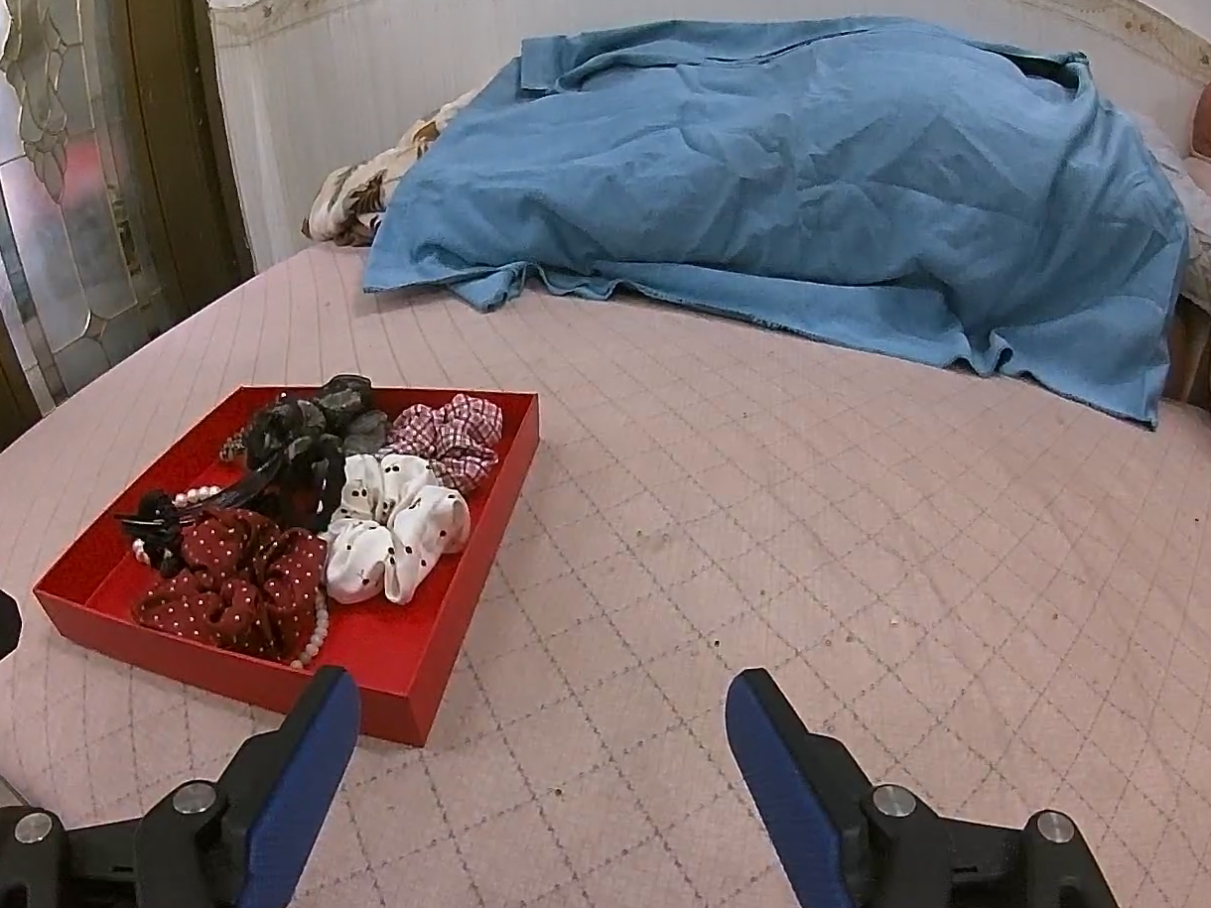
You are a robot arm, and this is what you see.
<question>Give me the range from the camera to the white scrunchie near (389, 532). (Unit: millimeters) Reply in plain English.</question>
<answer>In camera coordinates, the white scrunchie near (389, 532) has a depth of 280 millimeters.</answer>
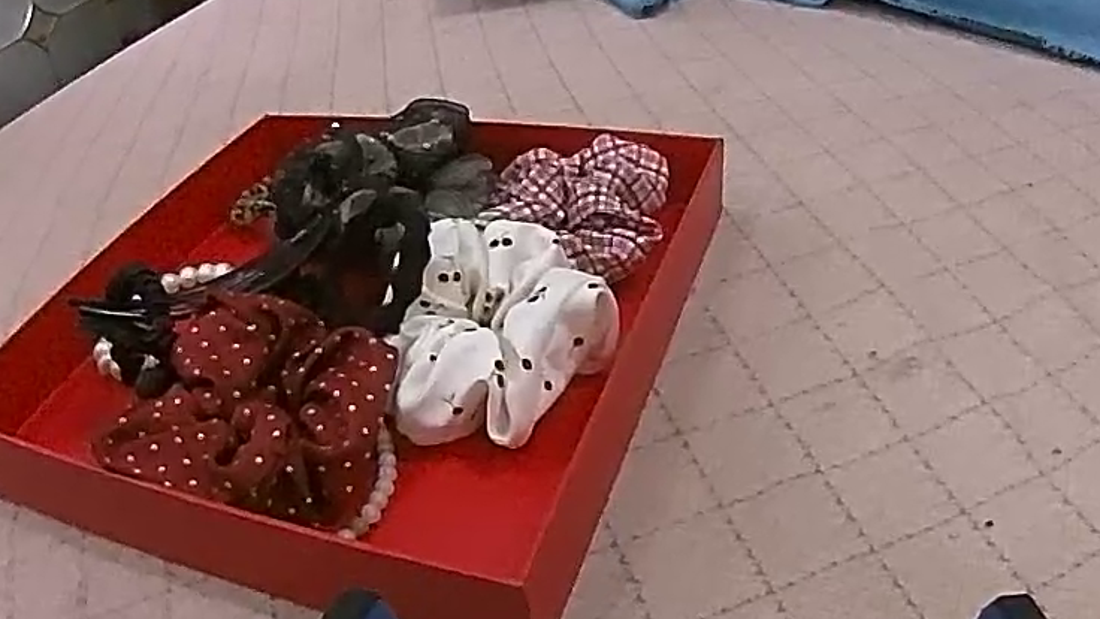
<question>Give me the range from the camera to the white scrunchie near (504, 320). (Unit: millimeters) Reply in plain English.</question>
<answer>In camera coordinates, the white scrunchie near (504, 320) has a depth of 278 millimeters.</answer>
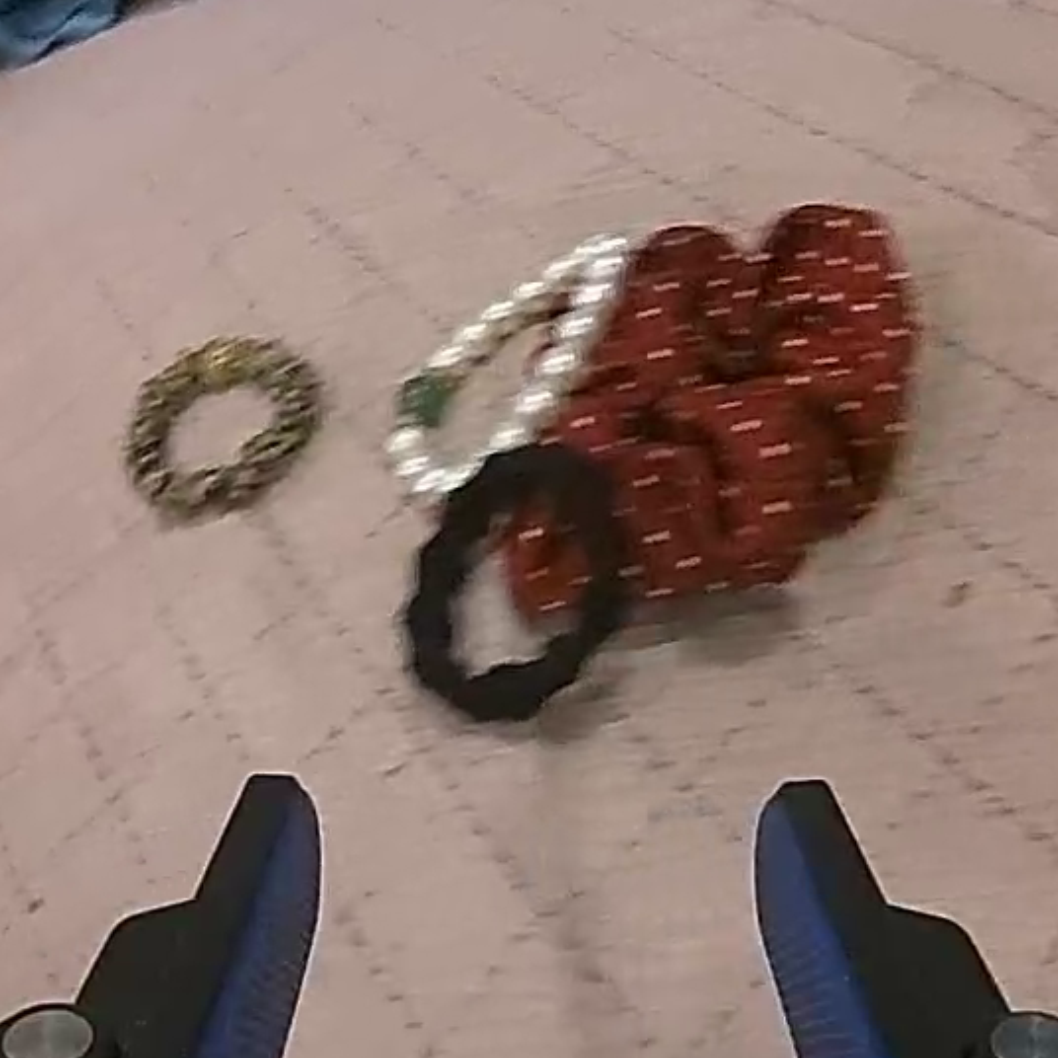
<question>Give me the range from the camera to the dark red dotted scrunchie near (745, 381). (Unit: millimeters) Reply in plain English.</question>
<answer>In camera coordinates, the dark red dotted scrunchie near (745, 381) has a depth of 216 millimeters.</answer>
